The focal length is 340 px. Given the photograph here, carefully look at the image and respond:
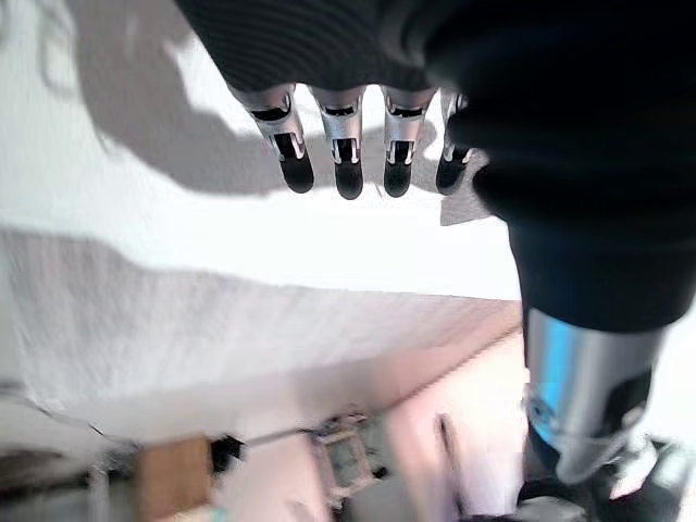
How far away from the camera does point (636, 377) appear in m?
0.093

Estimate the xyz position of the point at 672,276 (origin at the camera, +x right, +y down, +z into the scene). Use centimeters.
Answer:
(6.0, -0.1, 6.4)

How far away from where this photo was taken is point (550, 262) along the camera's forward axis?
0.071 m

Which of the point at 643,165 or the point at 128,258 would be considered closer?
the point at 643,165

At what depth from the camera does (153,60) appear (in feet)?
0.548

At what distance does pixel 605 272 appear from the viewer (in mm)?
68

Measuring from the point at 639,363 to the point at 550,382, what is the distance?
23mm

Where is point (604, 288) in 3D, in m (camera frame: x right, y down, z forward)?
(0.051, 0.002, 0.071)

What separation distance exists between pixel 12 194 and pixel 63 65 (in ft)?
0.293

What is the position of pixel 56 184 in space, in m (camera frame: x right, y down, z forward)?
(-0.176, -0.057, 0.200)

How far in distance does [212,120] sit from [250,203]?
2.89 inches

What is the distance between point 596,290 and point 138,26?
0.679ft

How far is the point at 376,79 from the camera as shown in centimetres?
7.3

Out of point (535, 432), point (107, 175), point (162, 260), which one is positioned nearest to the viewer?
point (535, 432)

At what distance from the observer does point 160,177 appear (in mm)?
220

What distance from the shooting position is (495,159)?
62 millimetres

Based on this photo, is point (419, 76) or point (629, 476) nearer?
point (419, 76)

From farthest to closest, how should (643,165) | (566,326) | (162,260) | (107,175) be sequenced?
(162,260), (107,175), (566,326), (643,165)

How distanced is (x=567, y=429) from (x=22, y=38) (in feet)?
0.863

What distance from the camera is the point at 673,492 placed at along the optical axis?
20.7cm

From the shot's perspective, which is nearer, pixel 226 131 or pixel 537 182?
pixel 537 182

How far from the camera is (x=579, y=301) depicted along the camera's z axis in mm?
76
